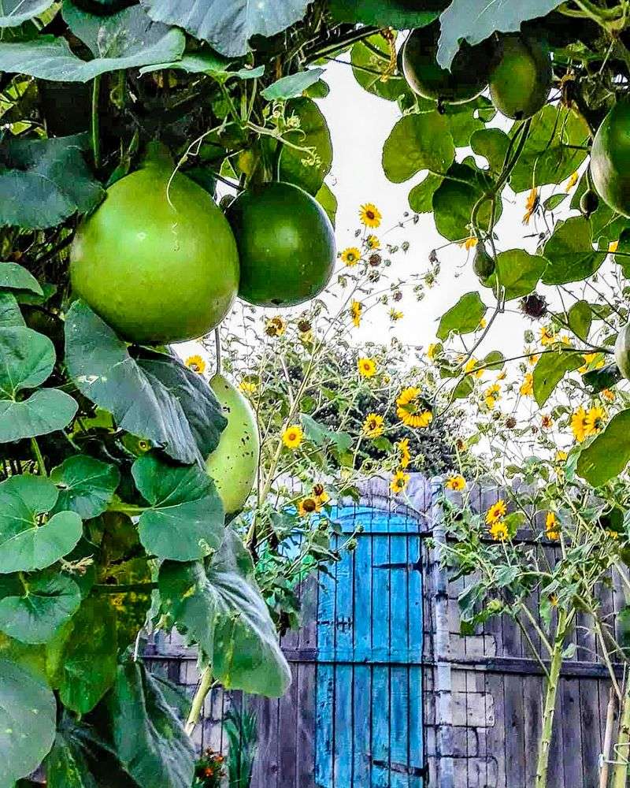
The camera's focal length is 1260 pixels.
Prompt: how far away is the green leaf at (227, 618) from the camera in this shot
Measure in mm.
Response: It's roughly 1540 millimetres from the lens.

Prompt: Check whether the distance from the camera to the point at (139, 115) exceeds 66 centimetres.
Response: yes

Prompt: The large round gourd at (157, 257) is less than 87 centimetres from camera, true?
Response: no

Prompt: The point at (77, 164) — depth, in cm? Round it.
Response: About 153 centimetres from the camera.

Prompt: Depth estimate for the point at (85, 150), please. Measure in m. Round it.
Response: Roughly 1.56 metres from the viewpoint.

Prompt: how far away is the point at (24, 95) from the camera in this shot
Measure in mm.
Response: 1758 millimetres, roughly.

